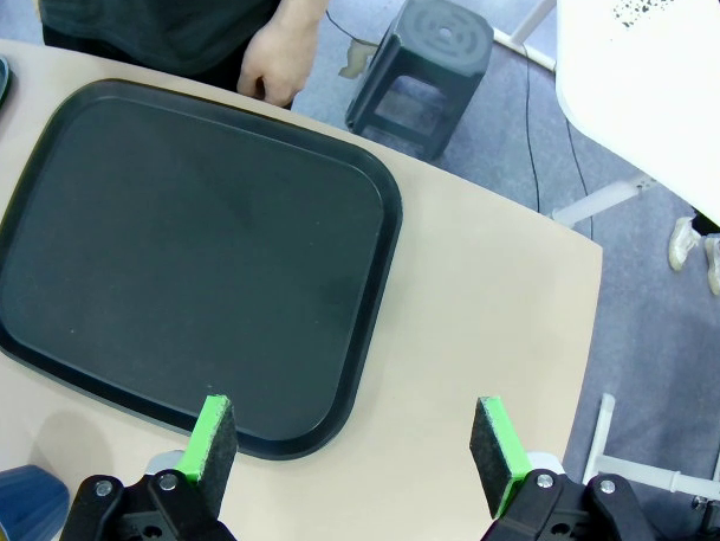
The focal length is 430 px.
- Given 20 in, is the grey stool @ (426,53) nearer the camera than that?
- no
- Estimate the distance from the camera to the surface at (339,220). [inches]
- 14.1 in
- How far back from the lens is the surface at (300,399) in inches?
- 12.8 in
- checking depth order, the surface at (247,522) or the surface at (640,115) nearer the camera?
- the surface at (247,522)
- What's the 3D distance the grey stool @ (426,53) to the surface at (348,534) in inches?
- 40.2 in
